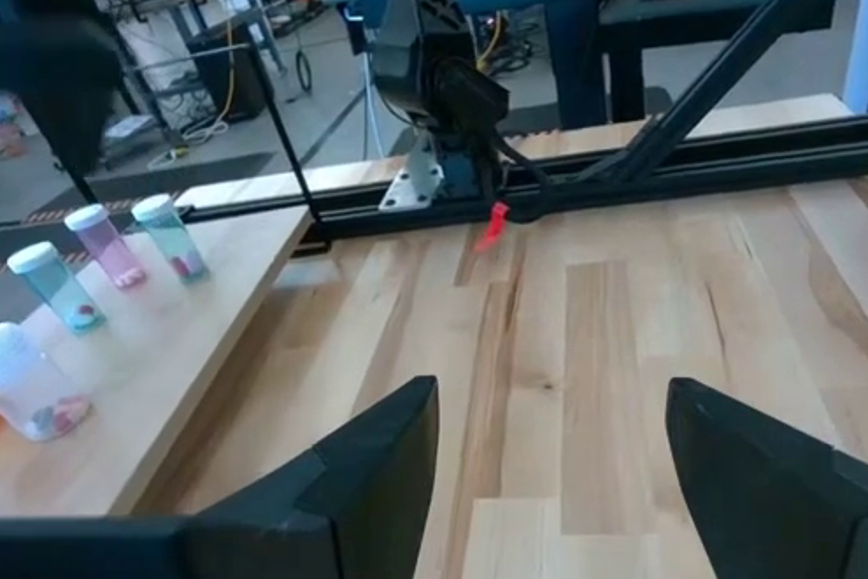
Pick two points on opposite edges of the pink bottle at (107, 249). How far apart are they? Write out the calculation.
Real size: about 6.4 cm
Endpoints: (80, 209), (131, 285)
Size in pixels = sqrt((131 - 80)^2 + (285 - 209)^2) = 92 px
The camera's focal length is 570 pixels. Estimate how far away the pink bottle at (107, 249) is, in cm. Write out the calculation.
Distance from the camera = focal length * real size / size in pixels = 570 * 6.4 / 92 = 39.7 cm
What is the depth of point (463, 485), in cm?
29.7
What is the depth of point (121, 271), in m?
0.436
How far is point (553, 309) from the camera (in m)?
0.398
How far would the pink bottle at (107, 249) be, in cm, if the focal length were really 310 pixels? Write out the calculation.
Distance from the camera = focal length * real size / size in pixels = 310 * 6.4 / 92 = 21.6 cm
